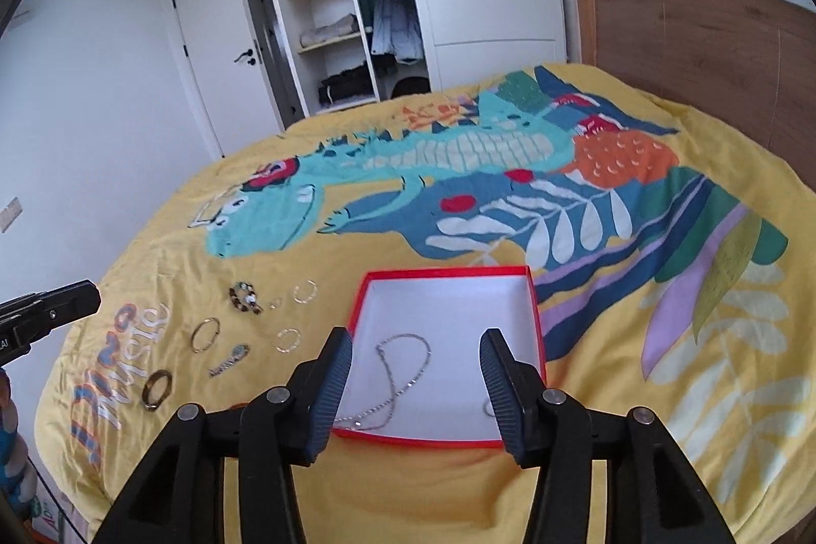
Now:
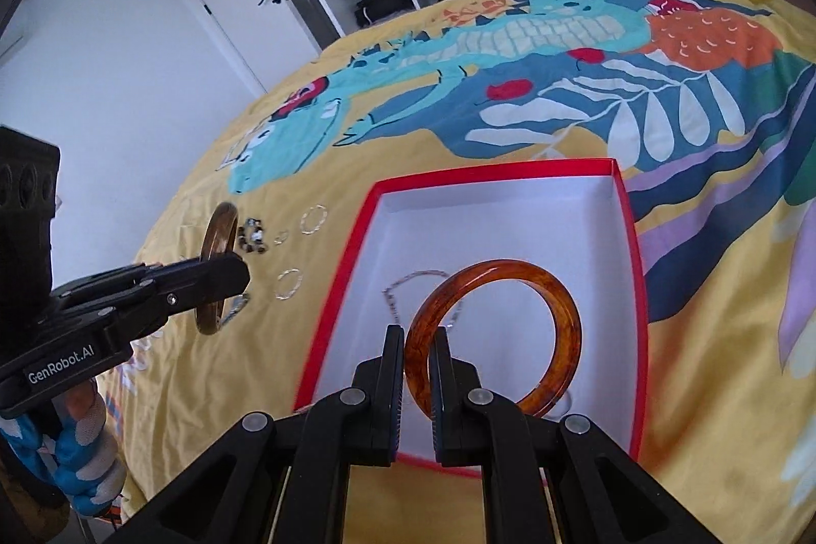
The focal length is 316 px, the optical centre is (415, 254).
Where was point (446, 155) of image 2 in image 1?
[412, 254]
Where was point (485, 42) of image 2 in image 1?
[440, 154]
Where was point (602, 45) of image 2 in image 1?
[533, 165]
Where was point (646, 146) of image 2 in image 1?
[553, 253]
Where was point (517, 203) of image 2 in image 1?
[463, 292]
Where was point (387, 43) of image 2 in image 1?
[353, 135]
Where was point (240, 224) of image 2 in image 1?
[230, 286]
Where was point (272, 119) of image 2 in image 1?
[244, 189]
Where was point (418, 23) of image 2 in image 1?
[380, 117]
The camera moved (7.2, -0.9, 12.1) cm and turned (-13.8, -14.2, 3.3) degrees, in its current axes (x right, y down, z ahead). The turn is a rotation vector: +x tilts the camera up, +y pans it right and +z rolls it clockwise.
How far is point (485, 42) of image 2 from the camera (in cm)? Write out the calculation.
In image 1: (440, 154)
Lens distortion: too large to triangulate
Depth by eye ≈ 46.9 cm
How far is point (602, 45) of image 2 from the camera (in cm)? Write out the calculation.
In image 1: (533, 165)
Lens distortion: too large to triangulate
Depth by eye ≈ 33.9 cm
